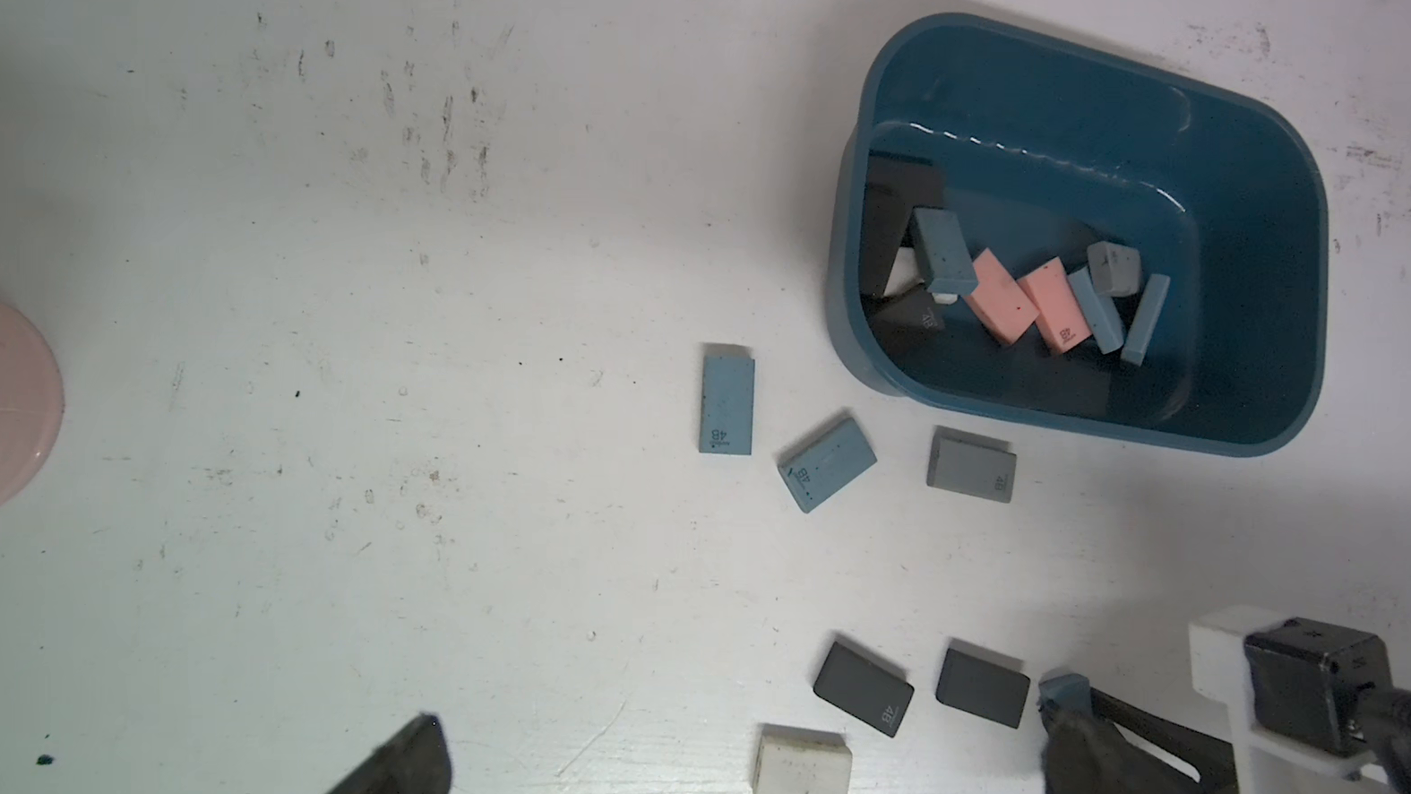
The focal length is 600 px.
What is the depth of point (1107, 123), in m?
0.31
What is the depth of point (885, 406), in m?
0.31
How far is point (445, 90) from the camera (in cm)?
28.5
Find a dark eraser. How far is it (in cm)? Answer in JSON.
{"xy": [854, 681], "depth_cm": 29.2}
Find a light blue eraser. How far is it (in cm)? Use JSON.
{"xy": [1152, 300], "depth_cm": 32.2}
